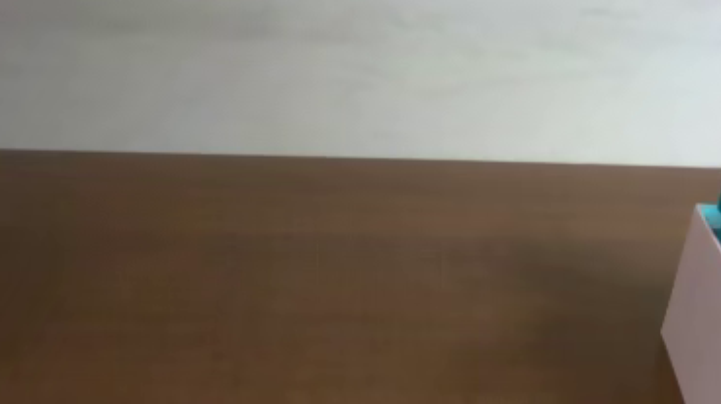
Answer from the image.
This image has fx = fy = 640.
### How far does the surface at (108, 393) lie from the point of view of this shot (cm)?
about 36.3 cm

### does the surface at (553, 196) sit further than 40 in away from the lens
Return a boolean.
false

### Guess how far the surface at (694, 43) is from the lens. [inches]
about 21.6 in

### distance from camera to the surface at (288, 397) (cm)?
about 35.0 cm

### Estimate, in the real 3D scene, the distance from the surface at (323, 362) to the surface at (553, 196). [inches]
about 11.2 in

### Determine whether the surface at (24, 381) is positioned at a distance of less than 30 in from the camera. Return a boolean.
true

